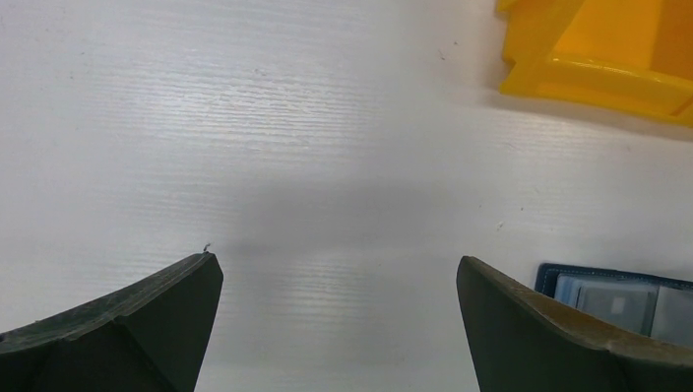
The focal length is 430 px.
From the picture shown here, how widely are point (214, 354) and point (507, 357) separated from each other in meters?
0.19

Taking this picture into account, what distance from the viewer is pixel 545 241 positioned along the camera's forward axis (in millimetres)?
269

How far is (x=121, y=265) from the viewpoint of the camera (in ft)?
0.76

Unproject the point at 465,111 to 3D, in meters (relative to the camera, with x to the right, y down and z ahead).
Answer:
(0.070, -0.050, 0.254)

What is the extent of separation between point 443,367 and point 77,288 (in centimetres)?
21.8

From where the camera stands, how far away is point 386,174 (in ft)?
0.82

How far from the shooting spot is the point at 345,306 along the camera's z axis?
252mm

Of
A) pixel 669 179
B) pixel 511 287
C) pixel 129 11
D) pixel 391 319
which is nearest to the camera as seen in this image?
pixel 511 287

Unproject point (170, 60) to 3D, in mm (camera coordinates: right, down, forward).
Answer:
(-92, -71, 227)

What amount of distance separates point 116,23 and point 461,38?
0.611ft

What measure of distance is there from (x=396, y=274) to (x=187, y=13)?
0.603 ft

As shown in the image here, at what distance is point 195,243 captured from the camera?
236 mm

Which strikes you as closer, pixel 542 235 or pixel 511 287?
pixel 511 287

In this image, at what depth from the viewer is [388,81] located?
246 mm

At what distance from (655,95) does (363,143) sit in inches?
6.35

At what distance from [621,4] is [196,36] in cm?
25.2

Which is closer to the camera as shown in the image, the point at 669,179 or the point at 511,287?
the point at 511,287

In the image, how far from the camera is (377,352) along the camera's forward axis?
257 millimetres

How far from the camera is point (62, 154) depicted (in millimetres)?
222

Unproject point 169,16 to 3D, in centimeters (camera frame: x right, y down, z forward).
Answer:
(-9.2, -9.3, 22.5)

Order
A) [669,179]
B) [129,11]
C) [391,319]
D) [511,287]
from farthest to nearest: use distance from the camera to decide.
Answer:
[669,179] > [391,319] > [129,11] > [511,287]

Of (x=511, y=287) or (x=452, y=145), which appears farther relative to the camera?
(x=452, y=145)

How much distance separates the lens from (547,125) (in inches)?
10.37
